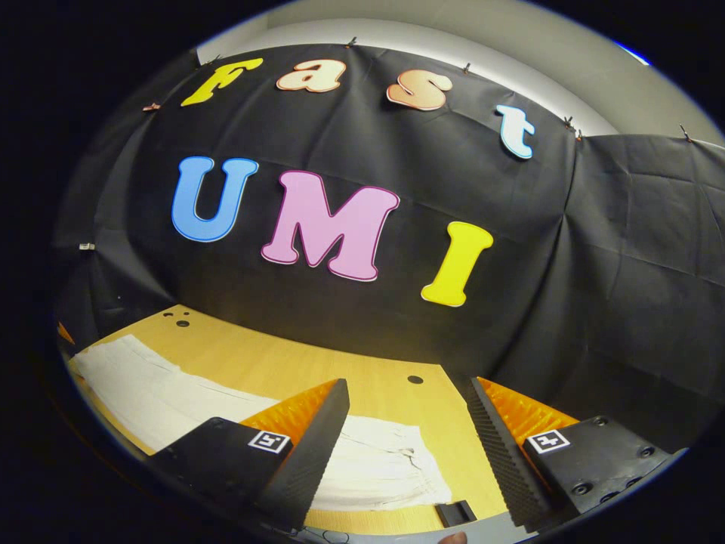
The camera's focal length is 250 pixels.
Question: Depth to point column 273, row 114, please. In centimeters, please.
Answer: 38 centimeters

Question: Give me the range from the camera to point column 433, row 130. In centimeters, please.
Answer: 40 centimeters

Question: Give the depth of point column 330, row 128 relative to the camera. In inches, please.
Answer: 16 inches

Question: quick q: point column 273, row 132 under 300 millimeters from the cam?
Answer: no

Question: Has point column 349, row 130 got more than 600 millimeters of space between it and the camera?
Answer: no

